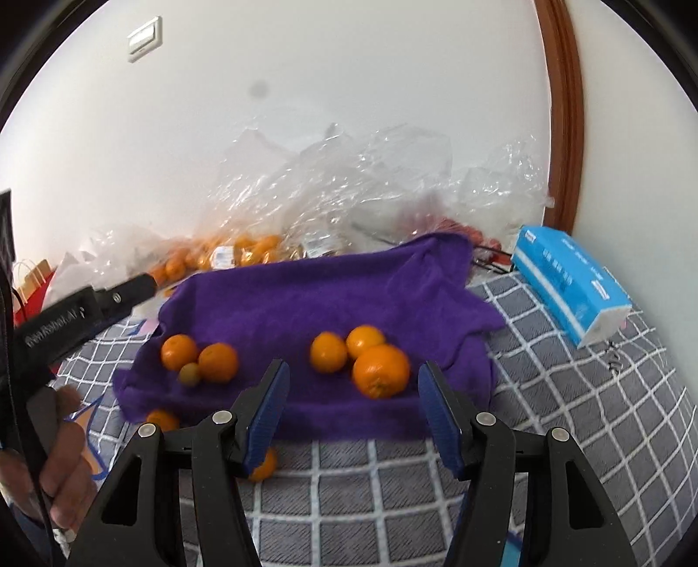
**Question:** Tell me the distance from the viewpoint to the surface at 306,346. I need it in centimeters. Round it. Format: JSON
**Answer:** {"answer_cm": 26}

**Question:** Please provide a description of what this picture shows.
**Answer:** A hand-held gripper with dark jaws and blue fingertips is positioned before several orange fruits, most of them on a purple cloth, with clear plastic bags of produce and a blue package also resting on the bed-like surface near a white wall.

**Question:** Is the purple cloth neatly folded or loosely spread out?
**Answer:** Loosely spread out and rumpled.

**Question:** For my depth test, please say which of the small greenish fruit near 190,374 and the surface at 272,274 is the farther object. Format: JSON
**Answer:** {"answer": "surface at 272,274"}

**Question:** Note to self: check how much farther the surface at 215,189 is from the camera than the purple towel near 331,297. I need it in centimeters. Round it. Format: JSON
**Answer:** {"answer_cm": 5}

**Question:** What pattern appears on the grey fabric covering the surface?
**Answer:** The grey fabric bears a grid of pale crossing lines.

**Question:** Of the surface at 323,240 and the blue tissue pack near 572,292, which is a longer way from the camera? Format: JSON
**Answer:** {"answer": "surface at 323,240"}

